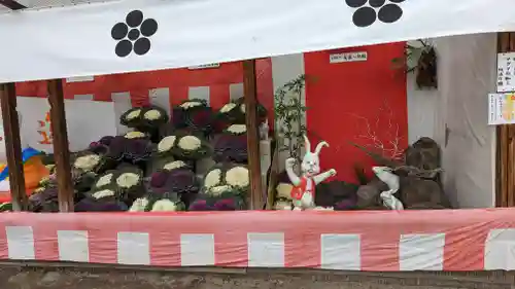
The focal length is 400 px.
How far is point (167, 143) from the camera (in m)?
4.930
